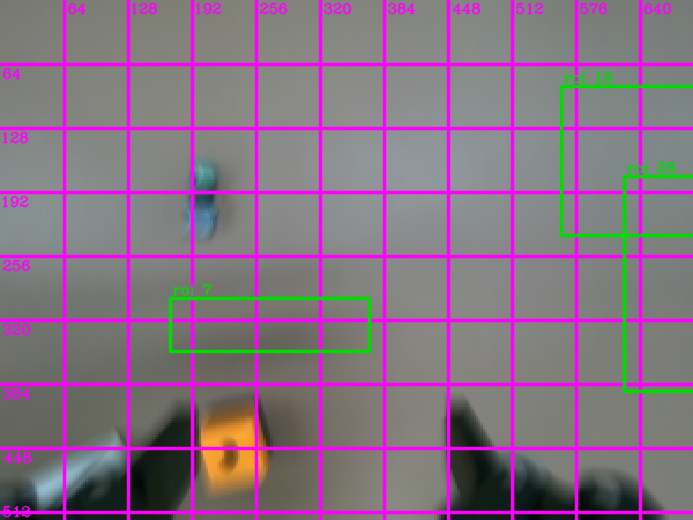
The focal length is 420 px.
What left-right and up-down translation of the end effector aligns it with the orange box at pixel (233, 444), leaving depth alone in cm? Left 13.4 centimetres, down 21.6 centimetres
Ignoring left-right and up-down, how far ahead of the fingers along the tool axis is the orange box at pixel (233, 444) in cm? 34.9 centimetres
